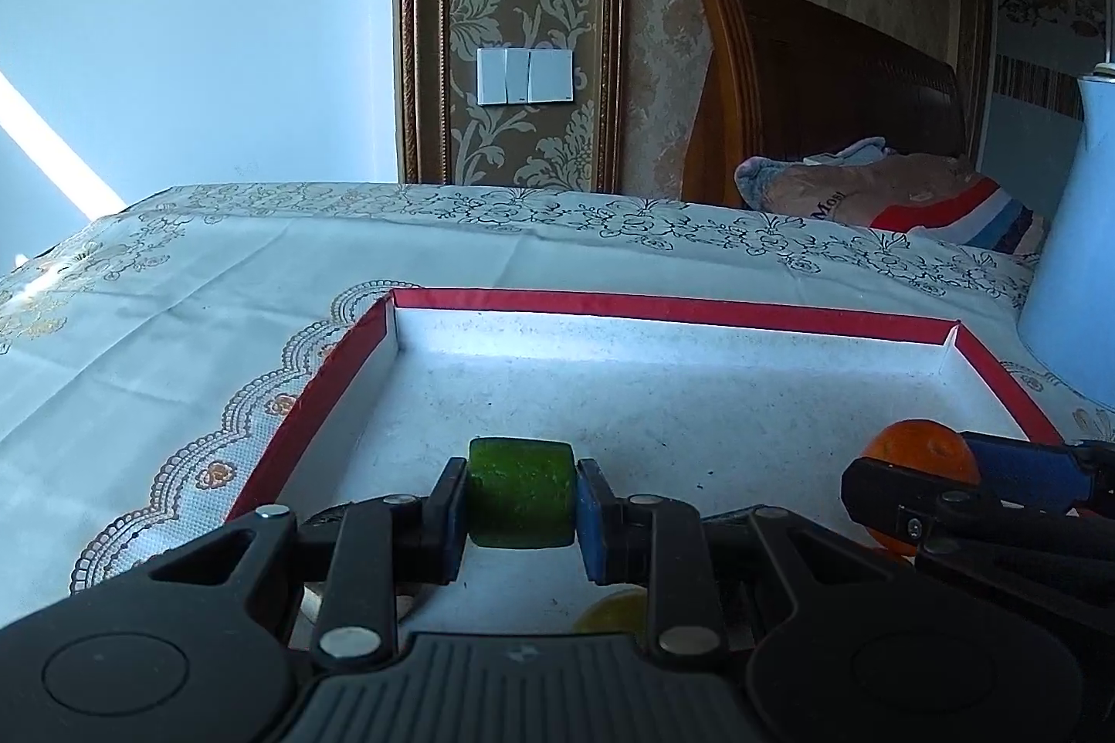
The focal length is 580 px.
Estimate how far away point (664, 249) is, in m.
0.43
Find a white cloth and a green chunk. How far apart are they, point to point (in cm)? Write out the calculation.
White cloth: pixel (96, 406), depth ≈ 24.1 cm
Green chunk: pixel (520, 483), depth ≈ 13.7 cm
Difference in the image plane ≈ 22.1 cm
Depth difference = 24.1 - 13.7 = 10.4 cm
Straight-line distance = sqrt(difference in the image plane^2 + depth difference^2) = sqrt(22.1^2 + 10.4^2) = 24.4 cm
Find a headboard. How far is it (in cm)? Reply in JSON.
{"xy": [804, 79], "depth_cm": 112.8}
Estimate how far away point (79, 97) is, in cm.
57.6
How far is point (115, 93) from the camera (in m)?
0.61
